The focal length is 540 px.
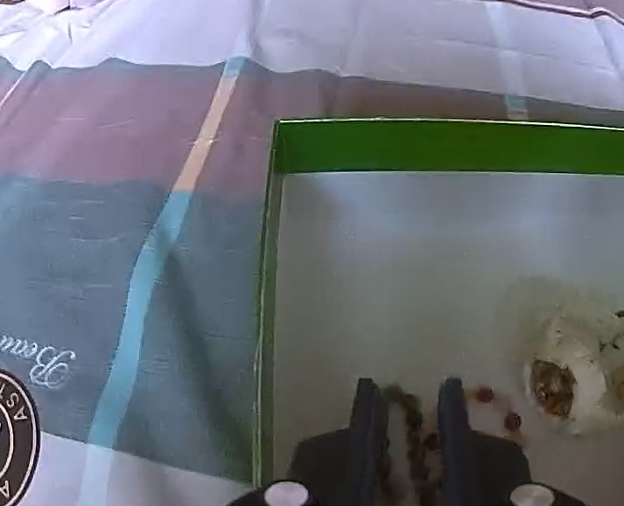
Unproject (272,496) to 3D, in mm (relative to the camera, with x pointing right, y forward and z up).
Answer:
(-7, 78, -38)

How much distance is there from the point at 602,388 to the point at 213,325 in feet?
0.591

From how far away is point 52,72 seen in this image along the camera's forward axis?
39.0cm

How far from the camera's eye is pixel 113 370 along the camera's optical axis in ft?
0.812

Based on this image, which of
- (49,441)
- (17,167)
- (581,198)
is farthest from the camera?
(17,167)

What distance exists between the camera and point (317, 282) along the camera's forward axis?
0.883 feet

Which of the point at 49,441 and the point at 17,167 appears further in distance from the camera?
the point at 17,167

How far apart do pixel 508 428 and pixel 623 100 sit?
0.283 metres

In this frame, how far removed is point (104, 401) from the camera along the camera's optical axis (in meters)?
0.238

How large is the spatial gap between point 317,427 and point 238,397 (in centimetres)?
3.9

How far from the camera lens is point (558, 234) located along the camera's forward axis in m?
0.280

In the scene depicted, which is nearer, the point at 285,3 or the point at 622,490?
the point at 622,490

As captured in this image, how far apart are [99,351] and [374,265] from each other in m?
0.147

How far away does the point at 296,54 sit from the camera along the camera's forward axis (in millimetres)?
385

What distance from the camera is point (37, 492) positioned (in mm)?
213

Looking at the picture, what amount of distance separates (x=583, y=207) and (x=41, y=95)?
0.392 meters

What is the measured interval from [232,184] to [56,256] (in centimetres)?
11.2

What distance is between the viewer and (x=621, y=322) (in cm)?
22.5

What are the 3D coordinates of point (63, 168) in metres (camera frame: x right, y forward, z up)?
(-0.166, 0.327, 0.055)

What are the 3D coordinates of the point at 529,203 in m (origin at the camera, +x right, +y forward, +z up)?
(0.117, 0.274, 0.028)

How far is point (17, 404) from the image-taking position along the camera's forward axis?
0.237 m

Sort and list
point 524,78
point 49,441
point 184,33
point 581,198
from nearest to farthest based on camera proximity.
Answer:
point 49,441 → point 581,198 → point 524,78 → point 184,33

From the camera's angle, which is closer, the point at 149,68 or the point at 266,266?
the point at 266,266
